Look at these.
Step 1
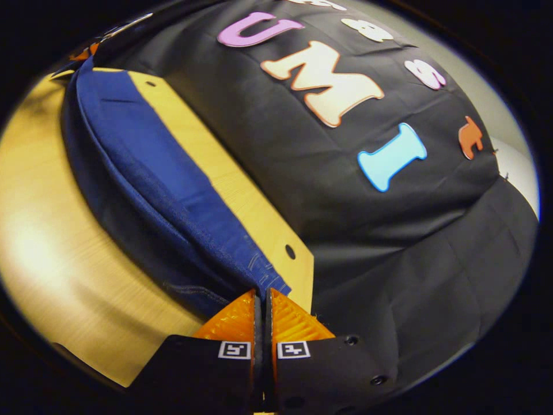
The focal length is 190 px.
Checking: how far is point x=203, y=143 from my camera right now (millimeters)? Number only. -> 514
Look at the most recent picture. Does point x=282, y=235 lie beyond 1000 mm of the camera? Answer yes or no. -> No.
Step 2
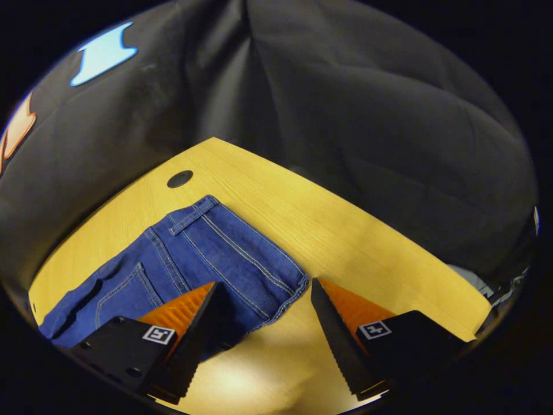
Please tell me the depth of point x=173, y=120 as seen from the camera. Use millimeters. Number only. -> 347
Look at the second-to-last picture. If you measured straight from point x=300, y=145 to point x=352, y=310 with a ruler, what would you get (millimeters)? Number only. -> 769
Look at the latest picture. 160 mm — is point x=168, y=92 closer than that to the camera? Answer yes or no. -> No.
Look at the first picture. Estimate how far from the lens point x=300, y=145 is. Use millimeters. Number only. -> 536
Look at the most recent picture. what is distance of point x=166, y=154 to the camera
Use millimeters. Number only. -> 389
